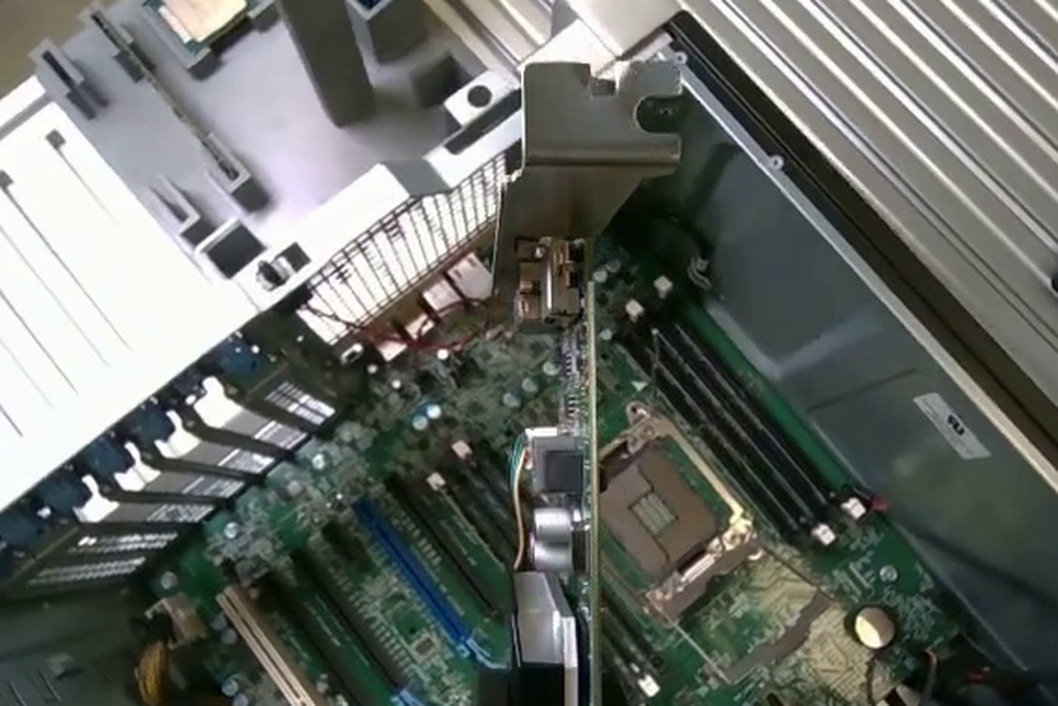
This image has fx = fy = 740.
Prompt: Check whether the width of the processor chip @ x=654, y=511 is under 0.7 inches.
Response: no

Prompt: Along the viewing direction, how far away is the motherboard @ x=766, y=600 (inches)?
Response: 14.6 inches

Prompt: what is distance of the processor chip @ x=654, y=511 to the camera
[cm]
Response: 37.9 centimeters

